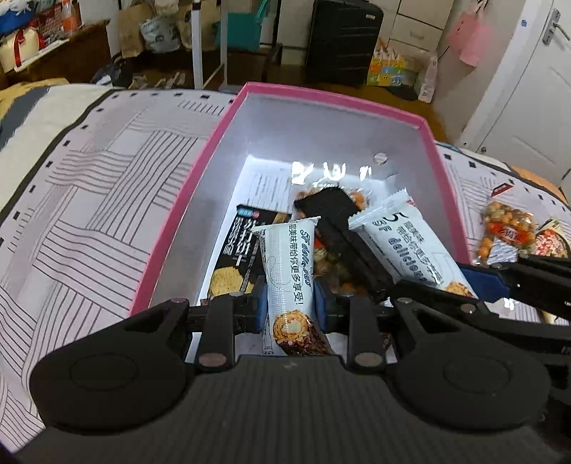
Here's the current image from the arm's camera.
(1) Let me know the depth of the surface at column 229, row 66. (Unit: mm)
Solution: 1112 mm
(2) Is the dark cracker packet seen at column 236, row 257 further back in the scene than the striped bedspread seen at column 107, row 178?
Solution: no
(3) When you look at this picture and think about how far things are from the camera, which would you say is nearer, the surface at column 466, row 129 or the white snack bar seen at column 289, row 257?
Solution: the white snack bar seen at column 289, row 257
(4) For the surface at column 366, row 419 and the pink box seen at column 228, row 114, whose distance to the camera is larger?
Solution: the pink box seen at column 228, row 114
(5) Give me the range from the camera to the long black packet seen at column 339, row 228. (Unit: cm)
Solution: 22.9 cm
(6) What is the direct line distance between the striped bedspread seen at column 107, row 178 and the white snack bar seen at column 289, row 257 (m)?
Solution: 0.280 m
